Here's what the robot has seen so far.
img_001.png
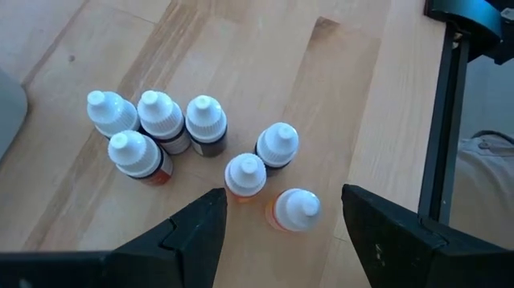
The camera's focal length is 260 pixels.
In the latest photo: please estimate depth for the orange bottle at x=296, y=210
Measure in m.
0.098
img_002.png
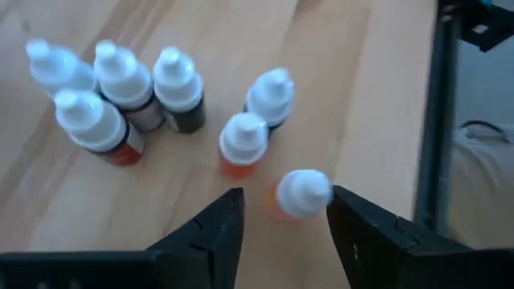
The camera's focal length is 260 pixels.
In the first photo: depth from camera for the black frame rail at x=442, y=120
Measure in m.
0.167
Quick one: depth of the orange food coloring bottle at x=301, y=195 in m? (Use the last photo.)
0.093
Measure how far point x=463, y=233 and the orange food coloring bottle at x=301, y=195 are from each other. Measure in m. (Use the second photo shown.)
0.418
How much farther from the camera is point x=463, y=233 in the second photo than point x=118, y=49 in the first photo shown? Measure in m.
0.222
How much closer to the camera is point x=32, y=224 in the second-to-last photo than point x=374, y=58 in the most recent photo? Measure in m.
0.035
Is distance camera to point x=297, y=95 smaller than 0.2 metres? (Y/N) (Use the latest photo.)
Y.
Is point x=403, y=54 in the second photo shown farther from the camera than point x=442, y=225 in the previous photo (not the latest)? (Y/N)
Y.
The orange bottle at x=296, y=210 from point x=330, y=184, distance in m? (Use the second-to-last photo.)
0.055
